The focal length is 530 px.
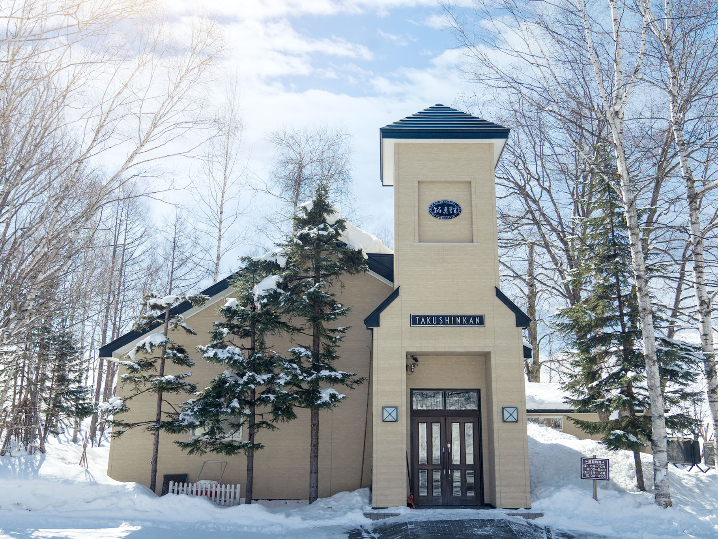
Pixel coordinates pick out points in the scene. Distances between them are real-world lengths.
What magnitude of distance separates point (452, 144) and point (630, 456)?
9.50 meters

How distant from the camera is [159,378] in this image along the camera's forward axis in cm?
1233

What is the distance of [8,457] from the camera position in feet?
47.8

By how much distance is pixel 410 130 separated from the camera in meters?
14.2

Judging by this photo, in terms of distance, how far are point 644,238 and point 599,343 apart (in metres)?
6.25

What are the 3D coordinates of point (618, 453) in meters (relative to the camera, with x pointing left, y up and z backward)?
(-6.96, -4.93, -14.31)

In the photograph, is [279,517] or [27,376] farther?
[27,376]

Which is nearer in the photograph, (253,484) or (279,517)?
(279,517)

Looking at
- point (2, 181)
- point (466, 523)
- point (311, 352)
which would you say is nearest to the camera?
point (2, 181)

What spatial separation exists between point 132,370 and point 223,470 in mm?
3703

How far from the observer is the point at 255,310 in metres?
13.0

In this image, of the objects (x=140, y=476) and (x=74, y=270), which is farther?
(x=140, y=476)

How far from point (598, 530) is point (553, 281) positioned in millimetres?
13736

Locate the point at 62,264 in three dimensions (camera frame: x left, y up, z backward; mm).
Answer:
(5088, 81, -9047)

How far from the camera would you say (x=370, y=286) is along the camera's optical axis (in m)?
15.1

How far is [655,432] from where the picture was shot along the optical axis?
460 inches

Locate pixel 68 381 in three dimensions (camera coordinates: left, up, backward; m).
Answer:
(12.58, -4.83, -22.83)

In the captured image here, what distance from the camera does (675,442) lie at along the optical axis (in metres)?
15.6

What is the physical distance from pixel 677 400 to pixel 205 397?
37.2ft

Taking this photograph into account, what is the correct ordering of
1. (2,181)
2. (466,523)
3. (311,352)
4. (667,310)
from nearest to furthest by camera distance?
(2,181), (466,523), (311,352), (667,310)

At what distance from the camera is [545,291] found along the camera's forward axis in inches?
929

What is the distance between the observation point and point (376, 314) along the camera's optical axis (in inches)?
508

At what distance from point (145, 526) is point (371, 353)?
22.2ft
